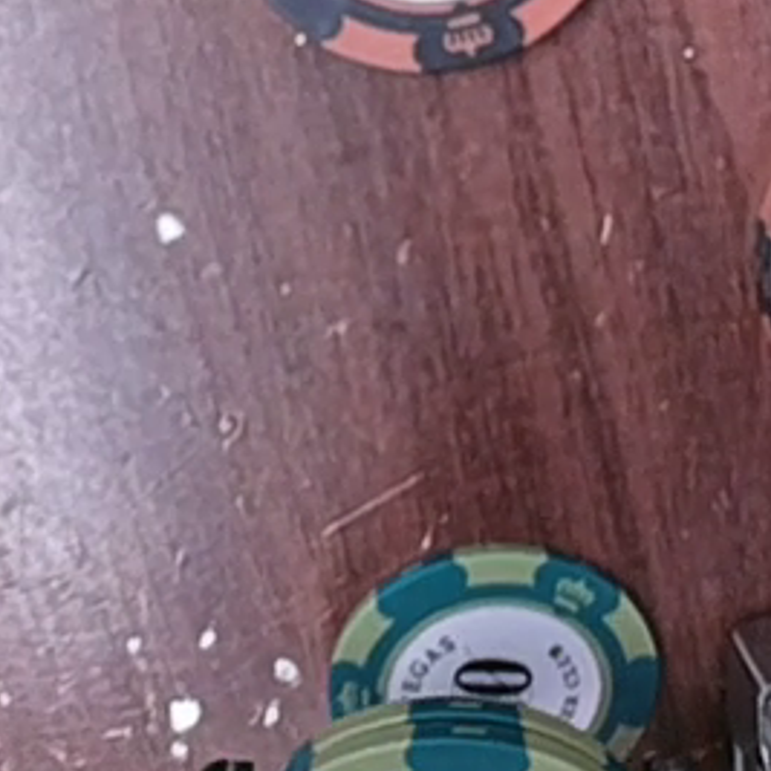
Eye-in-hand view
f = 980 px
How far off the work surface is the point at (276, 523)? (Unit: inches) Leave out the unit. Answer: 0.0
